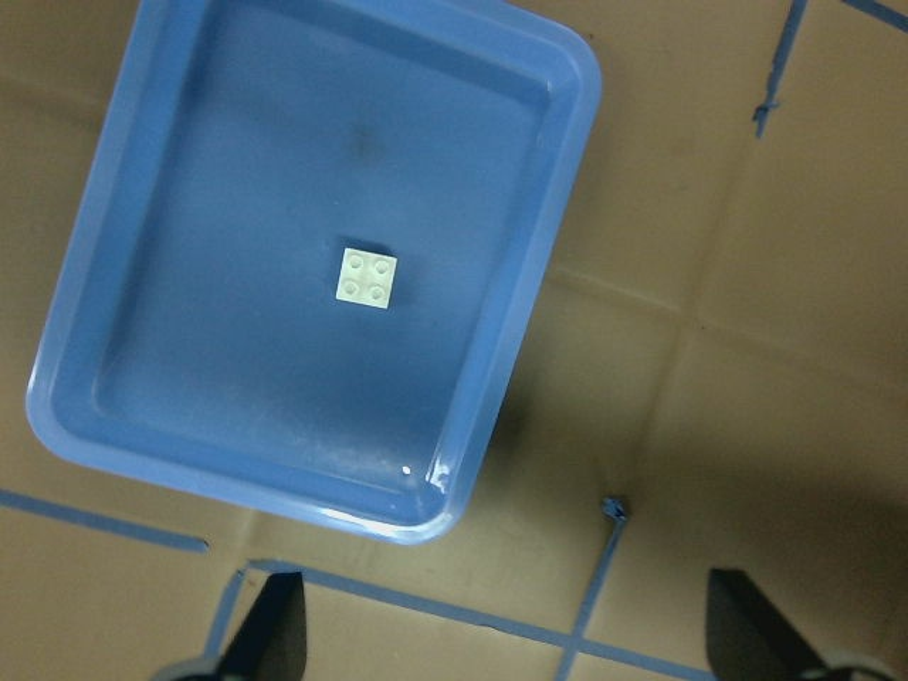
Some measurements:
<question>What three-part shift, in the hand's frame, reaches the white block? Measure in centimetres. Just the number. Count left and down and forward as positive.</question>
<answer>(7.0, -7.2, 25.4)</answer>
